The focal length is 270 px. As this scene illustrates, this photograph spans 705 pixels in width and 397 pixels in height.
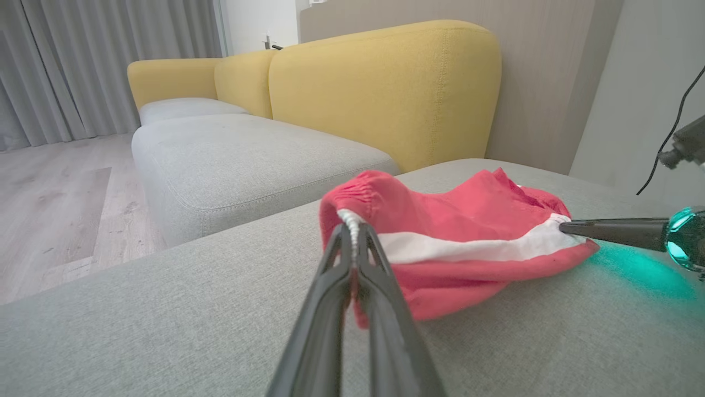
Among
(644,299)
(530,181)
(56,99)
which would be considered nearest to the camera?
(644,299)

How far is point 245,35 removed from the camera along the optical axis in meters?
2.307

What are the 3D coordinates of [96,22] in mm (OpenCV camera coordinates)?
(-2355, -1725, 2309)

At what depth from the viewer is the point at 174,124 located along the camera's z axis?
104.4 centimetres

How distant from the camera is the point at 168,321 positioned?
0.192m

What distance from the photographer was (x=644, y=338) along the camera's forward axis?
184 mm

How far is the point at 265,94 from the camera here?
1.513m

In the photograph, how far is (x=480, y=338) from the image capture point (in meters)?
0.180

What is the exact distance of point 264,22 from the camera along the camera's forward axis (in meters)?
1.957

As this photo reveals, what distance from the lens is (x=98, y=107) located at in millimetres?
2531

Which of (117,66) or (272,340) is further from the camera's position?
(117,66)

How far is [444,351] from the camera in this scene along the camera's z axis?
171mm

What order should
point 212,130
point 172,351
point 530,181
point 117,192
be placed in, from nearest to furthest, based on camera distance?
point 172,351 → point 530,181 → point 212,130 → point 117,192

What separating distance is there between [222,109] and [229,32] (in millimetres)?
1578

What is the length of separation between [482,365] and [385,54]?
808 millimetres

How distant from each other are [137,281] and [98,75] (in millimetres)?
3423

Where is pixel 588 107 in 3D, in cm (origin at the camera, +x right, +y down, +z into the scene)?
(74.5, -32.6, 81.9)

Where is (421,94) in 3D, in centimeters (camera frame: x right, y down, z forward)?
(17.9, -30.2, 69.6)

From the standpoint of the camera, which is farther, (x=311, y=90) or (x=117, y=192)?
(x=117, y=192)

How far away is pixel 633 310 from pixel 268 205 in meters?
0.503

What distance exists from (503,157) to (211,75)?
241.9 centimetres

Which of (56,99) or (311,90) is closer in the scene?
(311,90)

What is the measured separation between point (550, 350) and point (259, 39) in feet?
8.419
